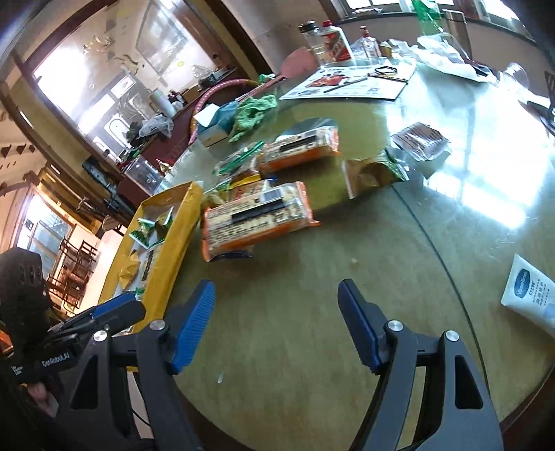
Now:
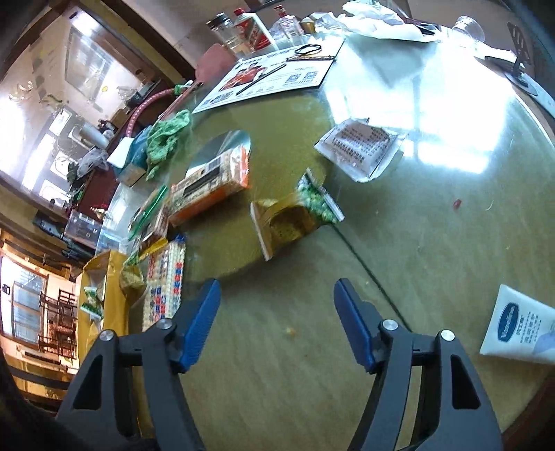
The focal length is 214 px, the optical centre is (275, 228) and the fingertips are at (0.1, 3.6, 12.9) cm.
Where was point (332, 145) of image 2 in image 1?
[403, 137]
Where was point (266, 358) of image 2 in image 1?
[328, 285]
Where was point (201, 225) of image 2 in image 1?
[289, 176]
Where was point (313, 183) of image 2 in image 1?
[390, 155]
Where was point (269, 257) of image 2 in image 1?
[353, 196]
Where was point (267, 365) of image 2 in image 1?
[327, 292]
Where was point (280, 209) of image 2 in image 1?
[368, 163]
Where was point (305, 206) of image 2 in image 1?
[385, 165]
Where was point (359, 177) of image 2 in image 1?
[420, 159]
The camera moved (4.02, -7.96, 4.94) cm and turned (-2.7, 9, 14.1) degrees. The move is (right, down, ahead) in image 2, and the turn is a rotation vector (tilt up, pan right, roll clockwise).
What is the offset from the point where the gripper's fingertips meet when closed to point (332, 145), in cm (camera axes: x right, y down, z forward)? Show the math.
Same point in image 1: (403, 137)
Lens distortion: too large to triangulate
Estimated depth ≈ 17.9 cm
Right of the camera ≈ 5.1 cm
Down from the camera ≈ -7.6 cm
Offset = (right, down, depth) − fingertips = (5.1, -7.6, 17.9) − (0.1, 3.6, 12.9) = (5.0, -11.2, 5.0) cm
Would closing now pinch that exact spot? no
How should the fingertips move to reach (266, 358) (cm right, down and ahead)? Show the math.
Same point in image 1: (328, 285)
Lens distortion: too large to triangulate
Estimated depth ≈ 16.6 cm
Right of the camera ≈ -0.8 cm
Down from the camera ≈ 11.7 cm
Offset = (right, down, depth) − fingertips = (-0.8, 11.7, 16.6) − (0.1, 3.6, 12.9) = (-0.9, 8.1, 3.7) cm
Would closing now pinch that exact spot? no
